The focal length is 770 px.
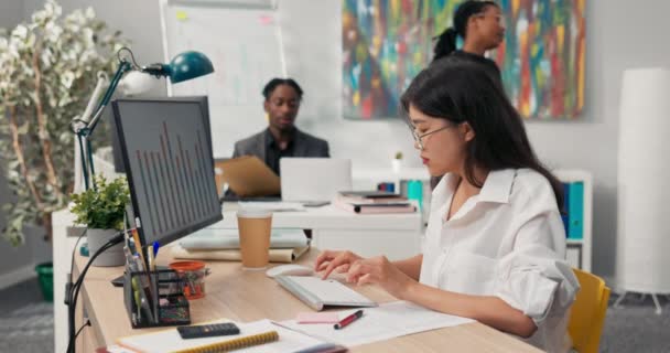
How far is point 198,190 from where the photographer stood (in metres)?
1.72

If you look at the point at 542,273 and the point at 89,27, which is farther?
the point at 89,27

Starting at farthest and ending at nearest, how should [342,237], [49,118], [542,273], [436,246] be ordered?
[49,118]
[342,237]
[436,246]
[542,273]

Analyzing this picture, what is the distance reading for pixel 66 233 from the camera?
2615 mm

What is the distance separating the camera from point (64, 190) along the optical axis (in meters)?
4.12

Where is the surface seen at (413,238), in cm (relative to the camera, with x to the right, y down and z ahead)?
(28, 22, 270)

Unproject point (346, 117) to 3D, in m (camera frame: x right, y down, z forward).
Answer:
(0.07, -0.36, 4.65)

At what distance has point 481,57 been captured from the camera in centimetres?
349

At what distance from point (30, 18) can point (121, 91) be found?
0.80 m

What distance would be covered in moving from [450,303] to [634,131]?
10.3 ft

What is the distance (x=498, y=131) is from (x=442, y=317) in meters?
0.41

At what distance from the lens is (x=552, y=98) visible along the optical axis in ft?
15.2

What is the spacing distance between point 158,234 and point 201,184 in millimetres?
293

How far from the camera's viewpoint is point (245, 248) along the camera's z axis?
173 cm

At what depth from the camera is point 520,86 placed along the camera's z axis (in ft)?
15.2

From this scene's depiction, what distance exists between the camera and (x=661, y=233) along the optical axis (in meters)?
4.09

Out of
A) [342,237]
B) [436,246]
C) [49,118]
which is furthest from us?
[49,118]

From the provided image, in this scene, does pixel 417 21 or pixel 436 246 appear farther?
pixel 417 21

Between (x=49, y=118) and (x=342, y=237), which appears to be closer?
(x=342, y=237)

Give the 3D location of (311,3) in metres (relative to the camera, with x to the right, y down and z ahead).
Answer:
(-0.14, -1.04, 4.62)

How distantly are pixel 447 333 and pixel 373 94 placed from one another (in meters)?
3.49

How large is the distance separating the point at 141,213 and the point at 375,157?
3365mm

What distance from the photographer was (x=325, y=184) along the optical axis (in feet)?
9.90
